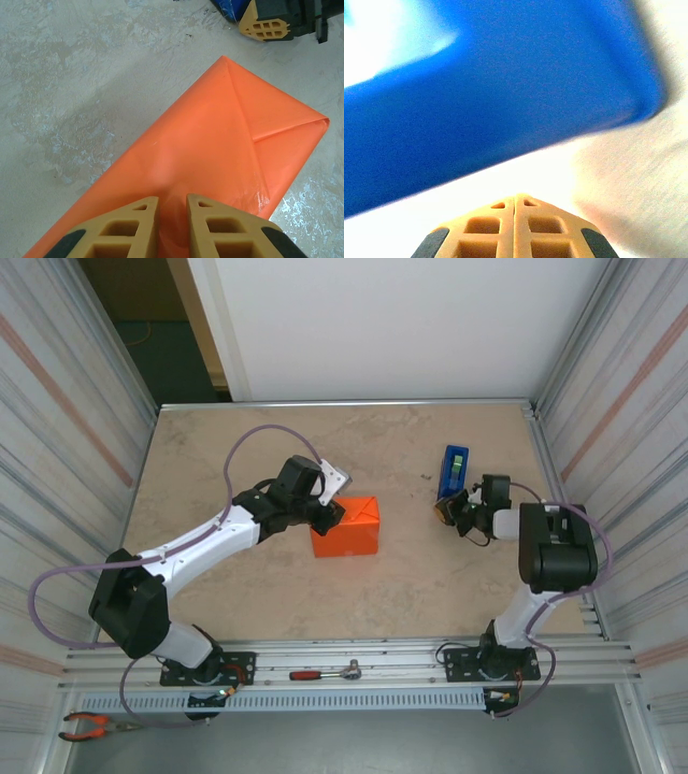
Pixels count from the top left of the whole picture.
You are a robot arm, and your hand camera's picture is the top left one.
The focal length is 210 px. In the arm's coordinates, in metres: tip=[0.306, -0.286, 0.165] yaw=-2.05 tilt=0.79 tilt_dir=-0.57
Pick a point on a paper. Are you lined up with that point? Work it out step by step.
Paper: pixel (215, 134)
Going straight down, the gripper lands at: (171, 204)
Offset right in the image: about 0.021 m
Offset up in the image: about 0.032 m
Image right, in the arm's axes = (cos(yaw), sin(yaw)) = (cos(-2.05), sin(-2.05)) = (-0.461, -0.887)
Image up, in the arm's axes = (-sin(yaw), cos(yaw)) = (0.887, -0.461)
Move = offset right * image right + offset up * image up = 0.021 * (-0.461, -0.887) + 0.032 * (0.887, -0.461) = (0.019, -0.033) m
Target = tip + move = (0.306, -0.286) + (0.019, -0.033) = (0.325, -0.319) m
Length of the move = sqrt(0.019^2 + (-0.033)^2) = 0.038 m
Lined up (within 0.02 m)? 0.038 >= 0.02, so no
